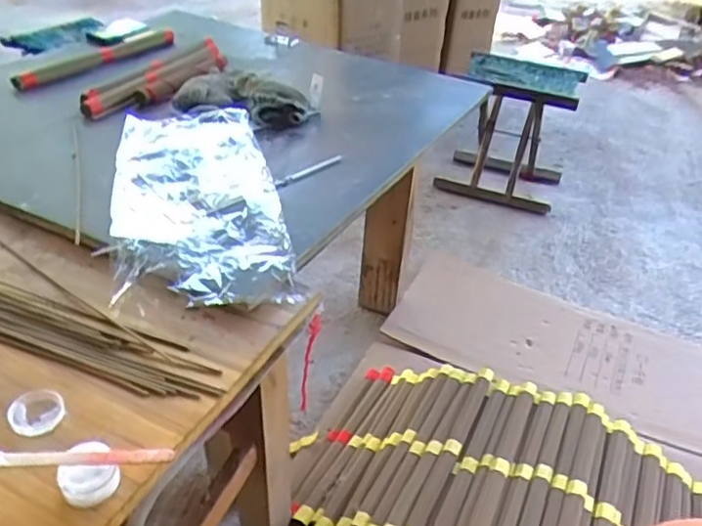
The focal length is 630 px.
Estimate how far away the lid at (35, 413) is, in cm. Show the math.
Edges: (6, 413), (65, 413)
Actual span: about 4.5 cm
Span in pixels = 65 - 6 = 59 px
Distance from the camera = focal length * actual span / span in pixels = 630 * 4.5 / 59 = 48.1 cm
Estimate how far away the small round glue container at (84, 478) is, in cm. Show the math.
Edges: (88, 441), (88, 508)
Actual span: about 4.5 cm
Span in pixels = 508 - 441 = 67 px
Distance from the camera = focal length * actual span / span in pixels = 630 * 4.5 / 67 = 42.3 cm
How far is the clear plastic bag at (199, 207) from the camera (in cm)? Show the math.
Edges: (98, 251), (293, 251)
Actual span: about 22.3 cm
Span in pixels = 293 - 98 = 195 px
Distance from the camera = focal length * actual span / span in pixels = 630 * 22.3 / 195 = 72.0 cm
